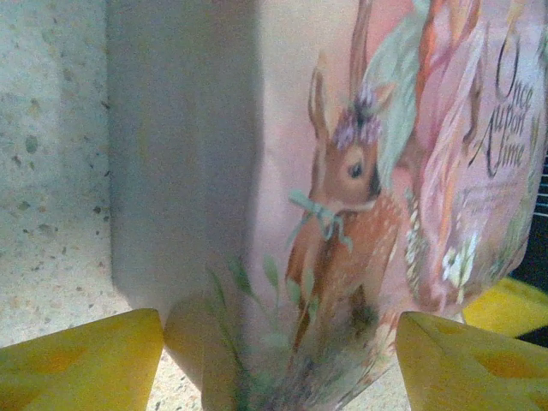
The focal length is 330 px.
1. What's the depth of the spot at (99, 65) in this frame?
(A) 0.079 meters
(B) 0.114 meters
(B) 0.114 meters
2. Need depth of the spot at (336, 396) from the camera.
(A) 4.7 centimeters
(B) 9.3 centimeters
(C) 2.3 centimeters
(B) 9.3 centimeters
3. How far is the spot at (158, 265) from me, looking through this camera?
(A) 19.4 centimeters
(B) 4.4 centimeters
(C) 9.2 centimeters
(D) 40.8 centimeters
(C) 9.2 centimeters
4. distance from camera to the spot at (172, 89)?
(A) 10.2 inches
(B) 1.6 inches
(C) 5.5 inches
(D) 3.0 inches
(D) 3.0 inches
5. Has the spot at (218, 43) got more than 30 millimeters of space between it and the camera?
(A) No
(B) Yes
(B) Yes
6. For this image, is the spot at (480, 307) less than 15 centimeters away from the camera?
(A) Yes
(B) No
(B) No
